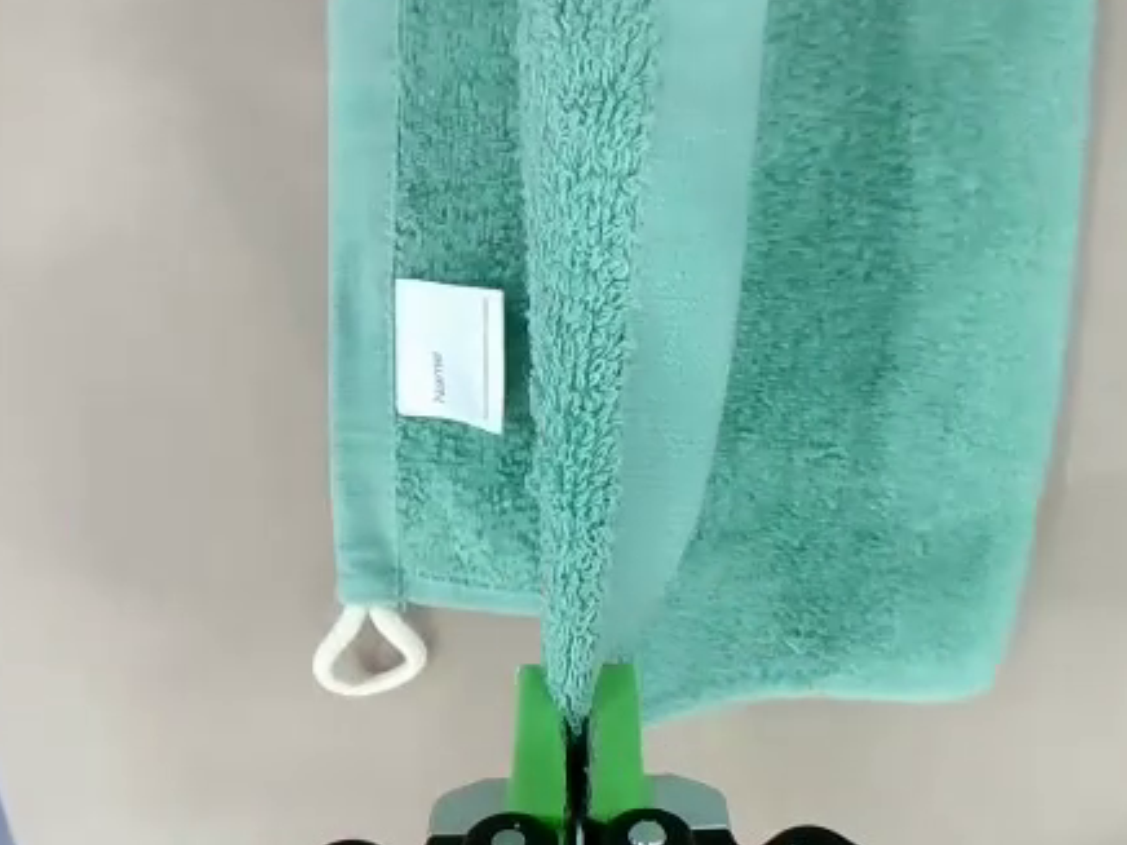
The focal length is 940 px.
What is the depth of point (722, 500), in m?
0.211
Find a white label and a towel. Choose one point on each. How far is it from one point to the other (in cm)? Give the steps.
White label: pixel (445, 357), depth ≈ 21.1 cm
Towel: pixel (841, 228), depth ≈ 18.9 cm
Offset in the image plane ≈ 9.0 cm
Depth offset = 21.1 - 18.9 = 2.2 cm
Straight-line distance = sqrt(offset in the image plane^2 + depth offset^2) = sqrt(9.0^2 + 2.2^2) = 9.3 cm
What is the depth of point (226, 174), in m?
0.206
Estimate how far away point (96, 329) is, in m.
0.224
